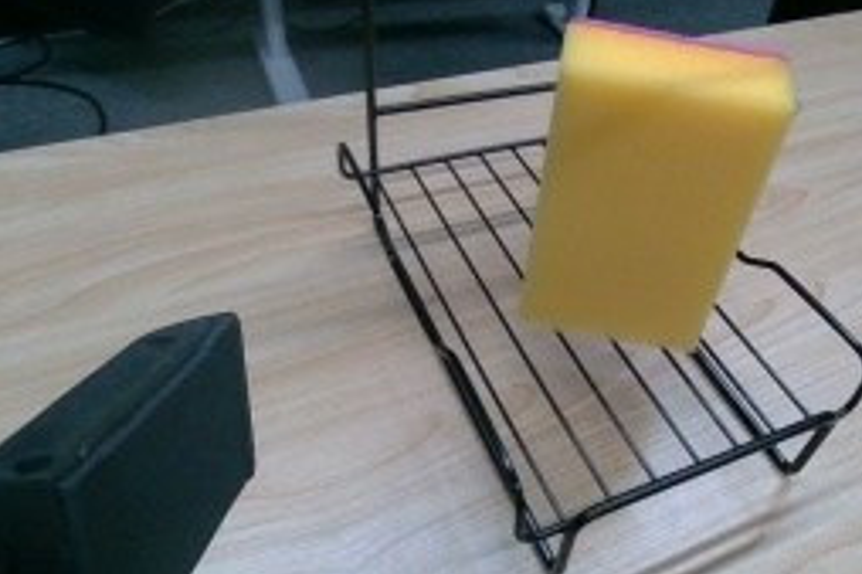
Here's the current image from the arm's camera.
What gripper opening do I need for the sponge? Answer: 7 cm
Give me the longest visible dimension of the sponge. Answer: 11 cm
